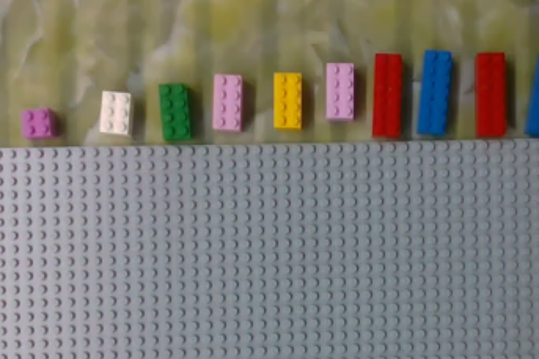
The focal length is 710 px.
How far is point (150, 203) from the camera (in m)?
0.415
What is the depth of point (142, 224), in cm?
41.6
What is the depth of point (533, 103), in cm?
41.7
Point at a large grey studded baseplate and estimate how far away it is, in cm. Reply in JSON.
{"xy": [315, 301], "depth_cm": 41.8}
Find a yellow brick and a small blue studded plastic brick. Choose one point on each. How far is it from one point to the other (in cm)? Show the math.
Yellow brick: at (286, 79), depth ≈ 41.1 cm
Small blue studded plastic brick: at (437, 73), depth ≈ 41.4 cm
Offset in the image plane ≈ 8.8 cm
Depth offset = 41.4 - 41.1 = 0.3 cm
Straight-line distance = √(offset in the image plane² + depth offset²) = √(8.8² + 0.3²) = 8.8 cm
